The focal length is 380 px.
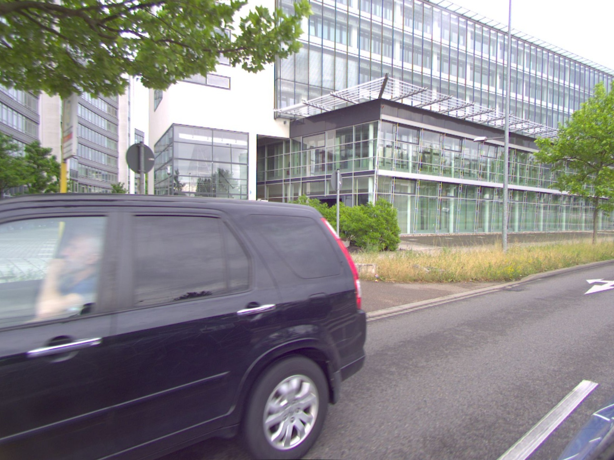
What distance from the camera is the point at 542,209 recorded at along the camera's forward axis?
40457 mm

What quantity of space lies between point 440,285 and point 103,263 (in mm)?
8996

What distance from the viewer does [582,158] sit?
22.3 meters

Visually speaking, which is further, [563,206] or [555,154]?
[563,206]

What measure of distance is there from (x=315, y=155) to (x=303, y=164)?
49.5 inches

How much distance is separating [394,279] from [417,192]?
19064 millimetres

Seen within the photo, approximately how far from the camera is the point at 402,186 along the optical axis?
29.3 meters

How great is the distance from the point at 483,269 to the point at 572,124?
16.2 meters

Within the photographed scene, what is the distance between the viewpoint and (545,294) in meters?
8.71

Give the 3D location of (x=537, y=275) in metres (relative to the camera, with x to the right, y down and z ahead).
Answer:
(7.04, 1.32, 11.77)

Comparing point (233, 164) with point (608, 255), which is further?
point (233, 164)

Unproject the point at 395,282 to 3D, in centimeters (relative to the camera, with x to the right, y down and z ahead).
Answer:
(227, 129, 982)

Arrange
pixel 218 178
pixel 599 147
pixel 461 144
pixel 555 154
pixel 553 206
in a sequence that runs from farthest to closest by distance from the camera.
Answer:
pixel 553 206 > pixel 218 178 > pixel 461 144 > pixel 555 154 > pixel 599 147

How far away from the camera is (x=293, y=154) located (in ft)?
116

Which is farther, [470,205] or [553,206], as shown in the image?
[553,206]

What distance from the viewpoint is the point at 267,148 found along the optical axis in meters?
37.5

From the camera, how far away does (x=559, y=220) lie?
41591 mm

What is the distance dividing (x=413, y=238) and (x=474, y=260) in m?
12.9

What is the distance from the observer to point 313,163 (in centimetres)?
2957

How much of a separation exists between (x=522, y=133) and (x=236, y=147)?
2585 centimetres

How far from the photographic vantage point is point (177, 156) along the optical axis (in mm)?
26950

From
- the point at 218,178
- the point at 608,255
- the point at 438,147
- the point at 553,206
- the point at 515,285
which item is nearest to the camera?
the point at 515,285

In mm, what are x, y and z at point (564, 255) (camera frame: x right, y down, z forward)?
(10146, 951, 15244)
